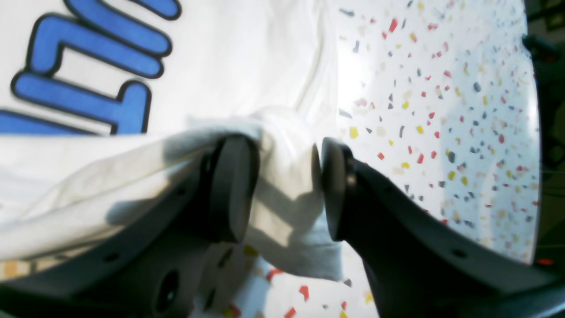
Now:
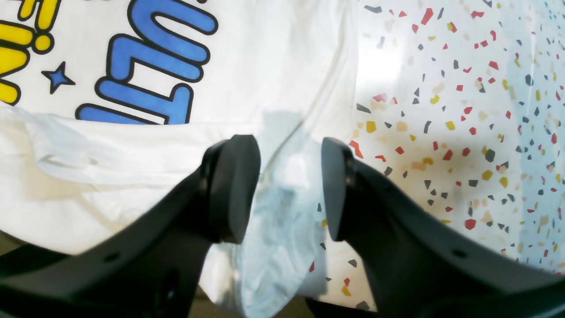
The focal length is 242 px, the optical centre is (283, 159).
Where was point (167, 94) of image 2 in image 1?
[114, 93]
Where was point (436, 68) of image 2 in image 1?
[404, 74]
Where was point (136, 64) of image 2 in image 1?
[66, 51]
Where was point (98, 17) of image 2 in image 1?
out of view
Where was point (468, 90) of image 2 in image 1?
[430, 97]
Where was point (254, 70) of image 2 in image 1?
[229, 67]
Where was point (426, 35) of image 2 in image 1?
[394, 43]
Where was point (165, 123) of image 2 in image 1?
[112, 132]
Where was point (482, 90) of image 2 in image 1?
[440, 96]
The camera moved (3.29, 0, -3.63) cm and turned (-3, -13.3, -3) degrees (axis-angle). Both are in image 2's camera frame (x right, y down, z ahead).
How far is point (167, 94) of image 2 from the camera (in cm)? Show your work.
Match in image 1: (114, 93)
Lens distortion: small
With the camera's turn undone = (114, 93) rotated by (3, 13.3, 3) degrees = (189, 81)
Disparity in x = 189 - 167 = 22 px
Pixels from centre = 189 - 283 = -94 px
Depth = (focal length * move right - pixels from centre * move ahead) / disparity = (242 * 3.29 - (-94) * (-3.63)) / 22 = (796.18 - 341.22) / 22 = 454.96 / 22 = 20.7 cm
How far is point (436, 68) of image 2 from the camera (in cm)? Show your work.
Match in image 1: (404, 74)
Lens distortion: small
With the camera's turn undone = (404, 74) rotated by (3, 13.3, 3) degrees = (495, 53)
Disparity in x = 495 - 436 = 59 px
Pixels from centre = 495 - 283 = 212 px
Depth = (focal length * move right - pixels from centre * move ahead) / disparity = (242 * 3.29 - 212 * (-3.63)) / 59 = (796.18 - (-769.56)) / 59 = 1565.74 / 59 = 26.5 cm
